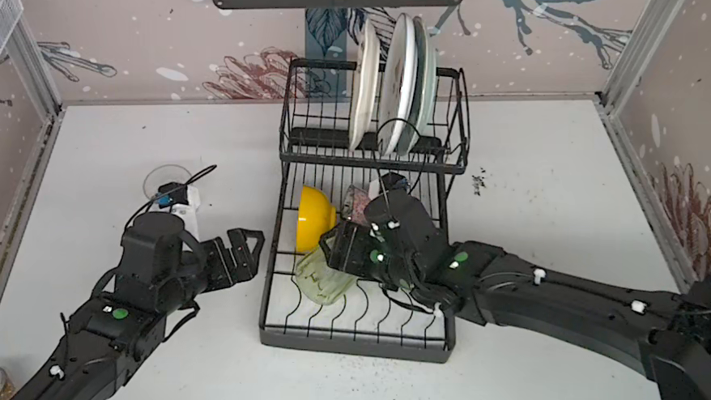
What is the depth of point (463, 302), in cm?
61.9
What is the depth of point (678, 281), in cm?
98.8
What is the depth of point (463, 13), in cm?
112.8
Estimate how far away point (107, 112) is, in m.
1.256
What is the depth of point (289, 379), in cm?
87.3
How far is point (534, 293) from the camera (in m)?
0.563
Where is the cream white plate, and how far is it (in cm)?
(365, 84), 75.8 cm
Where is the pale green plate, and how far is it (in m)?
(426, 58), 0.754 m
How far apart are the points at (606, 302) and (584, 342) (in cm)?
4.2
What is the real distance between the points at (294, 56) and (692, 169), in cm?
74.8
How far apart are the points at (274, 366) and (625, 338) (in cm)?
53.0
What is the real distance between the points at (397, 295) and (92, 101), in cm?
77.0
